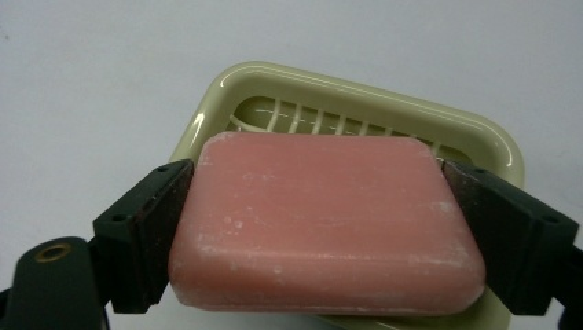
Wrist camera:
Question: How far is the pale green soap dish seen at [358, 92] from me, looking through this camera? Report lengths in cm. Return JSON.
Answer: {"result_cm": 11.9}

Question: The pale green soap dish seen at [358, 92] is how far from the pink soap bar seen at [323, 222]? Report lengths in cm. Return JSON.
Answer: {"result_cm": 6.7}

Question: Along the viewing direction, how far away is the pink soap bar seen at [323, 222]? Report lengths in cm. Return JSON.
Answer: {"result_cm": 7.1}

Question: Tell me if point [167, 52] is nearer to the camera than 40 centimeters. Return JSON.
Answer: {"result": true}

Question: Range to point [299, 213]? Report lengths in cm. Return JSON.
Answer: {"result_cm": 7.3}

